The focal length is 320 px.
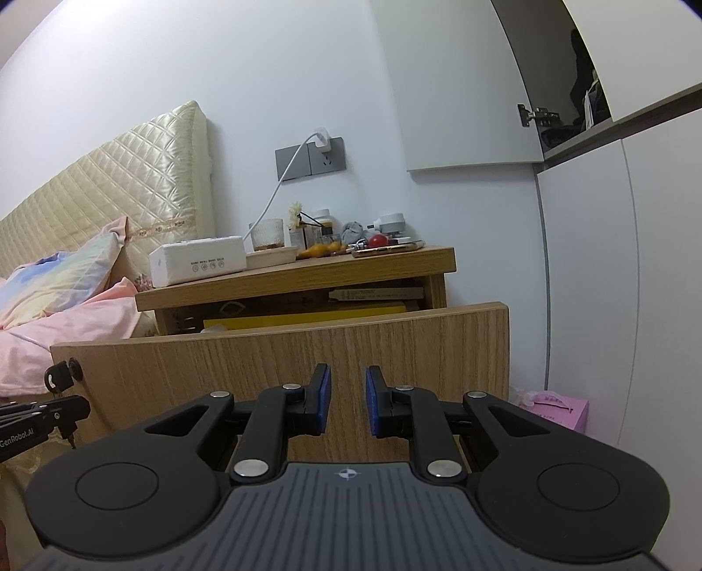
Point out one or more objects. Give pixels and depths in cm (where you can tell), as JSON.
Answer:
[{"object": "red ball", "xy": [377, 240]}, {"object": "charger cable", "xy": [276, 192]}, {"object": "drawer", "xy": [263, 364], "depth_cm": 18.8}, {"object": "white box", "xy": [198, 263], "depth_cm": 43.6}, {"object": "pink box", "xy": [557, 406], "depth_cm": 53.1}]

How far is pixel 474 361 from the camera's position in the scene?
17.0 cm

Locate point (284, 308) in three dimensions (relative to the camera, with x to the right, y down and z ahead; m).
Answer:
(-0.081, 0.019, 0.419)

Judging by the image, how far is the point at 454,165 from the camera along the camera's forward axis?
69.9 cm

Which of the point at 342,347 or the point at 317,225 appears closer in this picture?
the point at 342,347

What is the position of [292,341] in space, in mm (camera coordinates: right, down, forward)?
(-31, 27, 183)

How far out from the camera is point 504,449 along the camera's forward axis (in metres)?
0.059

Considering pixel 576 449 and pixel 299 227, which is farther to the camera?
pixel 299 227

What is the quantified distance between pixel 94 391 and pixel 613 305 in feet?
2.385

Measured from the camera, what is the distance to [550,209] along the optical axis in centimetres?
64.8

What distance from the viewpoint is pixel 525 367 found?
77.0cm

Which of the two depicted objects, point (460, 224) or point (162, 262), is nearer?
point (162, 262)

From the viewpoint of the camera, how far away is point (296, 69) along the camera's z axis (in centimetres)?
72.1

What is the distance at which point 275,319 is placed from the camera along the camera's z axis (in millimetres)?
410

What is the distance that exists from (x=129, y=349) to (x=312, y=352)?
14.5 centimetres

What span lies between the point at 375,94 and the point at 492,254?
49.3 cm

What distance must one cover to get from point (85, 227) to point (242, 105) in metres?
0.576

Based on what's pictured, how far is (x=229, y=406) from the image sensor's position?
81 millimetres
